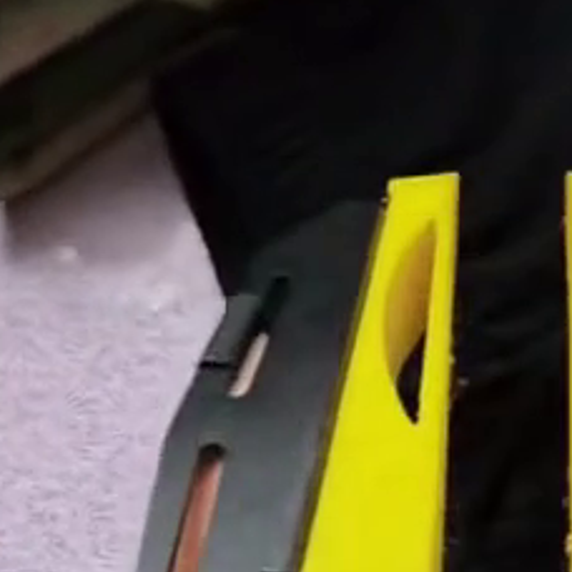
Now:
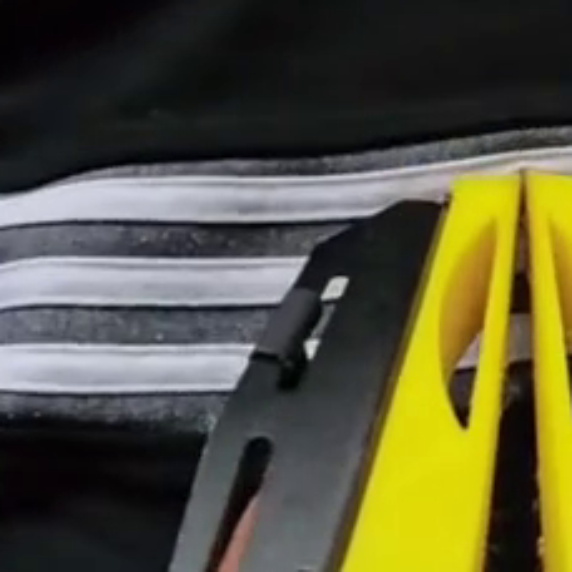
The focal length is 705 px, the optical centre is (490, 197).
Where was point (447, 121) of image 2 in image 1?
out of view
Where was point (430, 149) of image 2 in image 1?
out of view
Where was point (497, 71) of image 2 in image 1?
out of view
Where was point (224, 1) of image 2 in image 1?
out of view
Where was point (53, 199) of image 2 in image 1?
out of view
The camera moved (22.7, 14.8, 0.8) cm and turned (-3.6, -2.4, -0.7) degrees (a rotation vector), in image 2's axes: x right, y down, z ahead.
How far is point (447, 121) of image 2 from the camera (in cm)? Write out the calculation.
Match in image 1: out of view, so can't triangulate
Estimated depth ~ 18.9 cm
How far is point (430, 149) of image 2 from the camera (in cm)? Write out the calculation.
Match in image 1: out of view, so can't triangulate
Estimated depth ~ 18.5 cm
